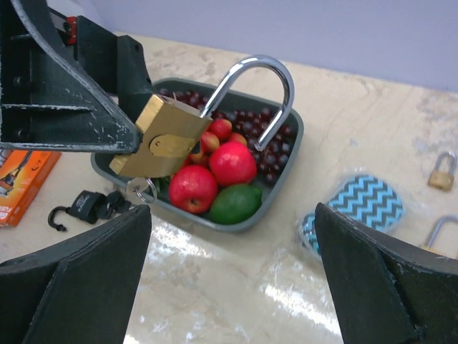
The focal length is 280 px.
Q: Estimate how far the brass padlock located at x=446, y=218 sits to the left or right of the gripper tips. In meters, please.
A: 0.313 meters to the right
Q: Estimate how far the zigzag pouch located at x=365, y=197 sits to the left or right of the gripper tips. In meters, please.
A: 0.182 meters to the right
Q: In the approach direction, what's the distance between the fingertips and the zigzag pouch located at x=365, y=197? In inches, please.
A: about 5.7 inches
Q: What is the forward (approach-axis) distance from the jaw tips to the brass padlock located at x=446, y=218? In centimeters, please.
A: about 13.3 centimeters
